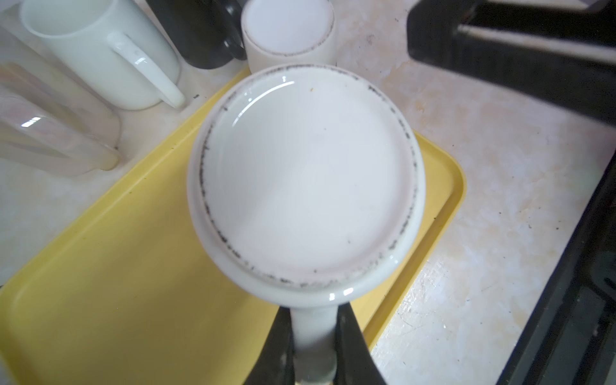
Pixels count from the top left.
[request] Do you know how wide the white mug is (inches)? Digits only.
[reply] 2.9
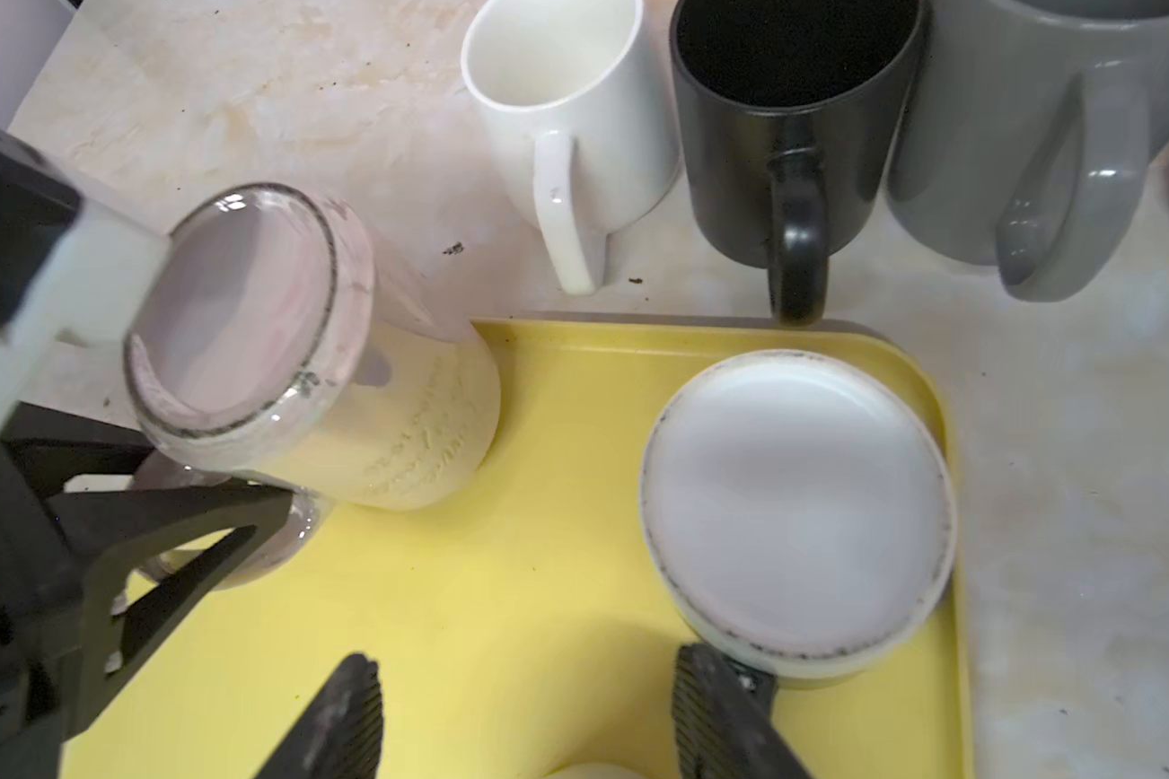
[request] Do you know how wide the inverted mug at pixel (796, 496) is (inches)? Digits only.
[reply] 2.6
